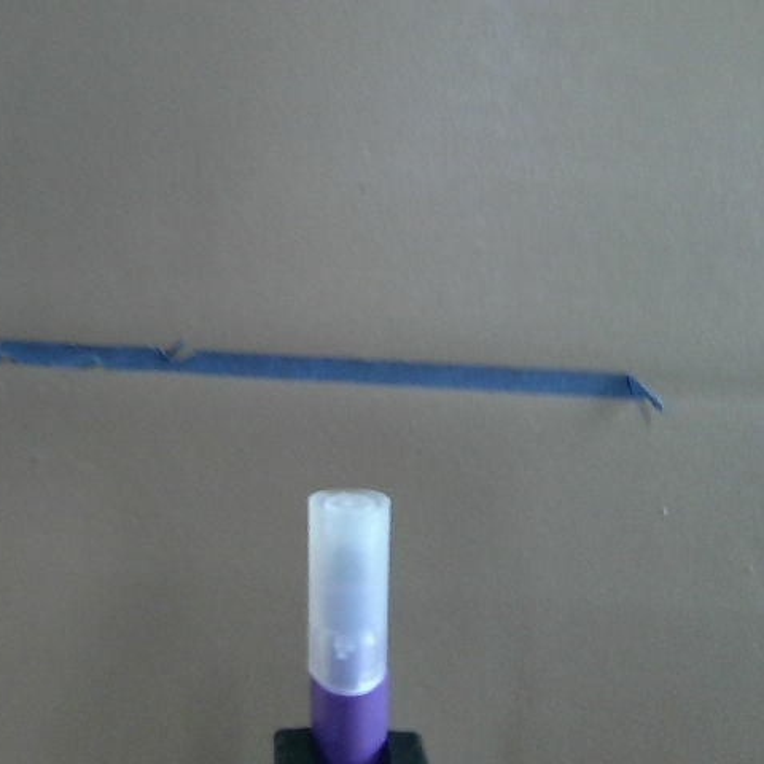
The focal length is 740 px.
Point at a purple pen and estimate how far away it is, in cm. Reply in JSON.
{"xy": [350, 521], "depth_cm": 14.3}
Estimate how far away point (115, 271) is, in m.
0.302
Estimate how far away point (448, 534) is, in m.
0.277
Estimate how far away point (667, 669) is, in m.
0.264
